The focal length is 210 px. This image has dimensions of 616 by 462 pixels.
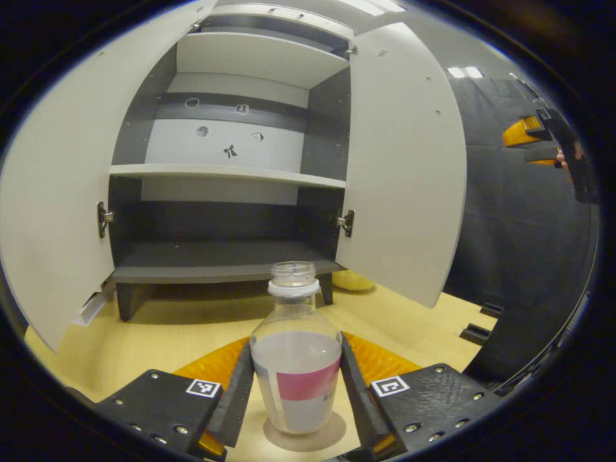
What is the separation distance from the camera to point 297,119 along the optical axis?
63.5 cm

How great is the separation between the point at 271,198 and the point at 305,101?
1.483 feet

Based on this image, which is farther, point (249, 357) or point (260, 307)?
point (260, 307)

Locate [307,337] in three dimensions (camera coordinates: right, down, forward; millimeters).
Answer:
(1, 67, 100)

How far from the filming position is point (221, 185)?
0.54m

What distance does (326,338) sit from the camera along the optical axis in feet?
0.34

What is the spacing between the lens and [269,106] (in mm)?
574

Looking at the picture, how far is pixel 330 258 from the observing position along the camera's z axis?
1.589 feet

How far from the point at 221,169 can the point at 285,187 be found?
0.36 m

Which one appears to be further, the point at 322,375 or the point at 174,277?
the point at 174,277

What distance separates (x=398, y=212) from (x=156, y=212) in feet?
1.94

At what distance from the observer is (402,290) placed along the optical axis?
31.0cm

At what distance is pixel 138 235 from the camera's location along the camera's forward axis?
43.4 cm

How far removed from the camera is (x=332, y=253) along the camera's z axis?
48.8 centimetres

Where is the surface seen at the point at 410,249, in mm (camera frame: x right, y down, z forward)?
(168, 33, 305)

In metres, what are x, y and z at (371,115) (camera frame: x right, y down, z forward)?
(0.146, -0.285, 0.369)

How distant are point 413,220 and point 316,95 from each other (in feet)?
1.99

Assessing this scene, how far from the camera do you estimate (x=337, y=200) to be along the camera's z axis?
479 millimetres

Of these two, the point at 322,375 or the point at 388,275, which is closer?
the point at 322,375

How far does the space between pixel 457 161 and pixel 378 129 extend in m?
0.20

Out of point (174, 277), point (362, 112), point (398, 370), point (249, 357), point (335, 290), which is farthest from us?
point (335, 290)

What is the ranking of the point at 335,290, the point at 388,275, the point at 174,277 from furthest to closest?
1. the point at 335,290
2. the point at 388,275
3. the point at 174,277

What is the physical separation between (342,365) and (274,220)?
583mm
